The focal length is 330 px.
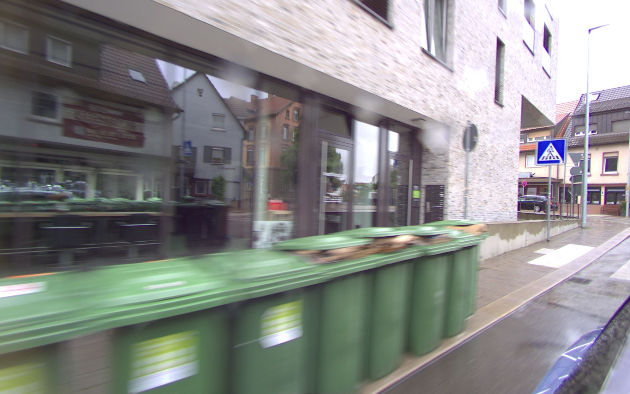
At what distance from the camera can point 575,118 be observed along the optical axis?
34.1 m

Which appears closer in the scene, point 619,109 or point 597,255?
point 597,255

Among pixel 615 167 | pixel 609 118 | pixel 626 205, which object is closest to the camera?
pixel 626 205

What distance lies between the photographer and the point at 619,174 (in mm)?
29203

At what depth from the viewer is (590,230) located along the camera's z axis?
12128 millimetres

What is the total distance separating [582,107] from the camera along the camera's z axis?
3468cm

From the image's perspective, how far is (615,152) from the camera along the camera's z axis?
29.6m

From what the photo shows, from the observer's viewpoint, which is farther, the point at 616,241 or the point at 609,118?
the point at 609,118

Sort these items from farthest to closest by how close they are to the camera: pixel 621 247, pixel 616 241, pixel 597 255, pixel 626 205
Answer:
pixel 626 205, pixel 616 241, pixel 621 247, pixel 597 255

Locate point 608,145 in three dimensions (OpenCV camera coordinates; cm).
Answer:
(2739, -417, 2993)

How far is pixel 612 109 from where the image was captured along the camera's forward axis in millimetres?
30306

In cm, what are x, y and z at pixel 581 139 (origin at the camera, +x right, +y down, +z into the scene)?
(2709, -522, 3259)

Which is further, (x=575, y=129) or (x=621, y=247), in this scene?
(x=575, y=129)

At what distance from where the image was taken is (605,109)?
3066 centimetres

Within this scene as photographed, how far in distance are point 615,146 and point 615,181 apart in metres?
3.05

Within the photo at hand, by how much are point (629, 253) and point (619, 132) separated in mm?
29888

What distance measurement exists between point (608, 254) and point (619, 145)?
3076cm

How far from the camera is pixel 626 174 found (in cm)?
2880

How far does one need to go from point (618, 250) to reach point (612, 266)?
102 inches

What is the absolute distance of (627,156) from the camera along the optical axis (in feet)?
94.5

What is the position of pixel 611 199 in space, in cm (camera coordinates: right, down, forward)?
(2745, 55, 2971)

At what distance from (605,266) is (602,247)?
185 centimetres

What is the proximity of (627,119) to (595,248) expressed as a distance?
100 feet
